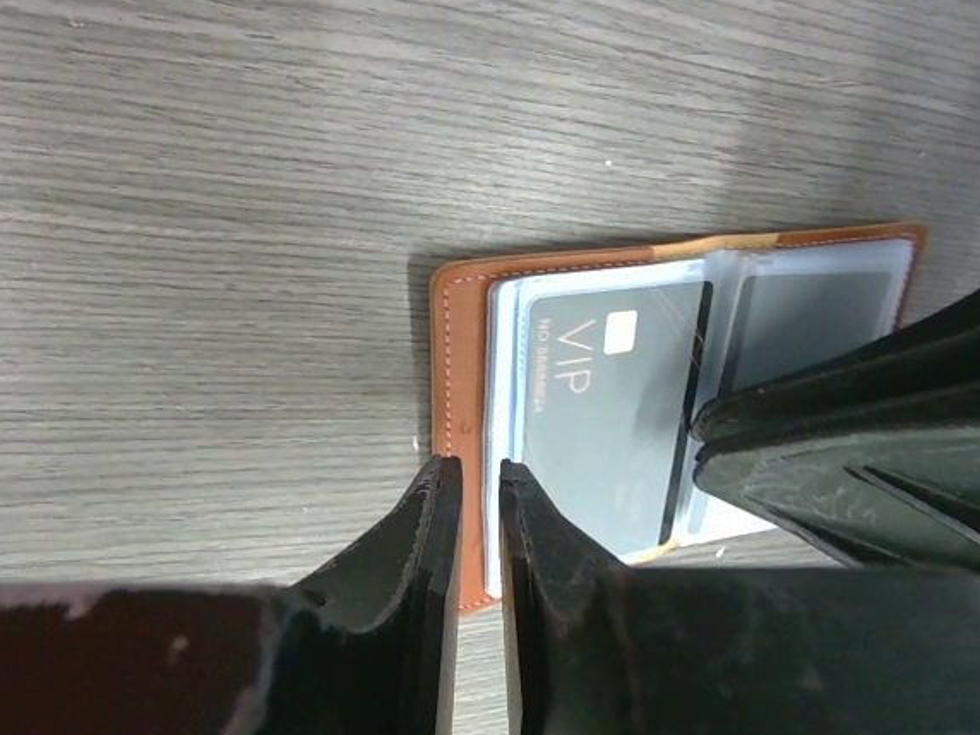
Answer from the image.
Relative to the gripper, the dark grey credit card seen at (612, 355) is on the right.
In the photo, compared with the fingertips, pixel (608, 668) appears lower.
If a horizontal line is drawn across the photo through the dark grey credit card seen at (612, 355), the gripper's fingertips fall below it.
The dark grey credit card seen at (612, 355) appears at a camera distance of 174 mm.
